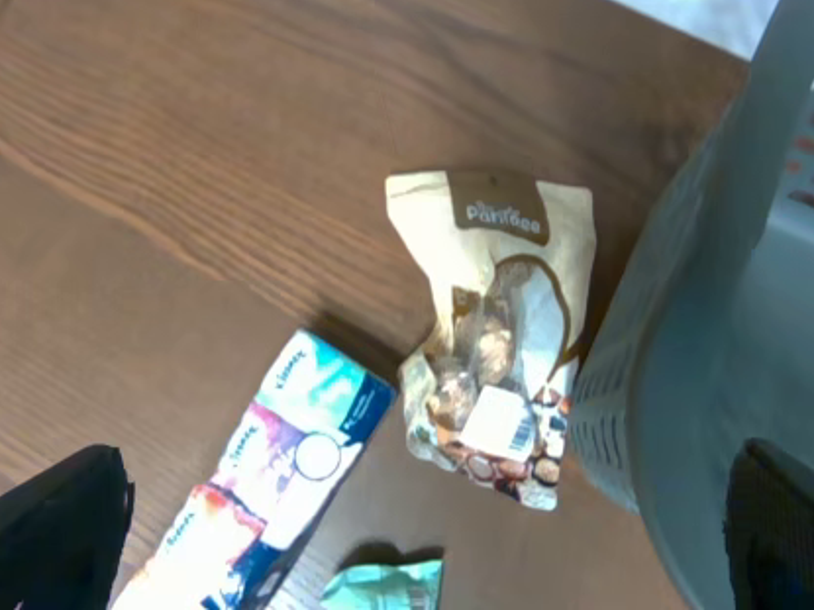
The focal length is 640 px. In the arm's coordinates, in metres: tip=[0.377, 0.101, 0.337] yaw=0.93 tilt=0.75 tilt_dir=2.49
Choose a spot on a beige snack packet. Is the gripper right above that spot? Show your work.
Beige snack packet: pixel (495, 228)
Where the gripper would land: (374, 454)
Gap right in the image ≈ 0.078 m
Gap up in the image ≈ 0.143 m
Image right, in the arm's axes = (cos(yaw), sin(yaw)) = (cos(0.93), sin(0.93)) = (0.598, 0.802)
Image up, in the arm's axes = (-sin(yaw), cos(yaw)) = (-0.802, 0.598)
Move = gap right × image right + gap up × image up = 0.078 × (0.598, 0.802) + 0.143 × (-0.802, 0.598) = (-0.068, 0.148) m
Target = tip + move = (0.377, 0.101) + (-0.068, 0.148) = (0.309, 0.249) m
Distance to move = √((-0.068)² + 0.148²) = 0.163 m
Lined up (within 0.02 m)? 0.163 ≥ 0.02, so no
